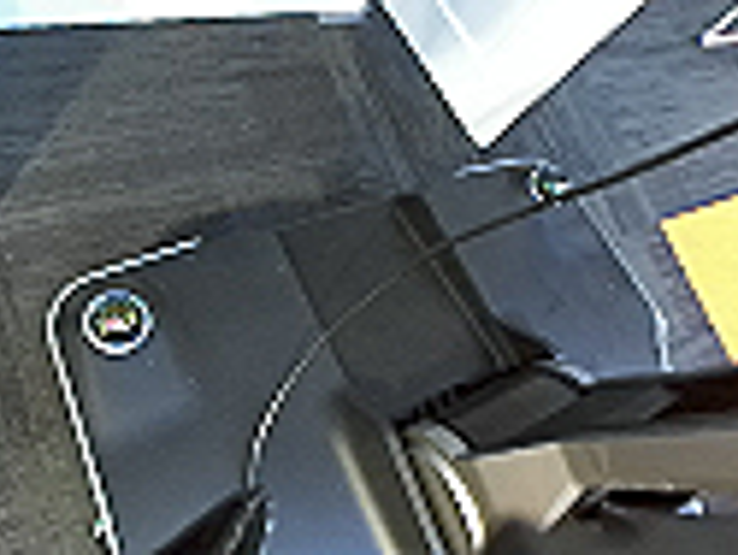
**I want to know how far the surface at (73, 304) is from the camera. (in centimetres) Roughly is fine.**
44 cm.

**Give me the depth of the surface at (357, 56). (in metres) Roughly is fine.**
1.04 m.

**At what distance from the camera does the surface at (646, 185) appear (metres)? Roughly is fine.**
1.26 m.

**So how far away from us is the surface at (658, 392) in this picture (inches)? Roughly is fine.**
15 in.

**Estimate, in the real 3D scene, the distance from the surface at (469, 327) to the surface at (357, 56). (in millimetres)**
666 mm.

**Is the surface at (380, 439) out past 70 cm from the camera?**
No.

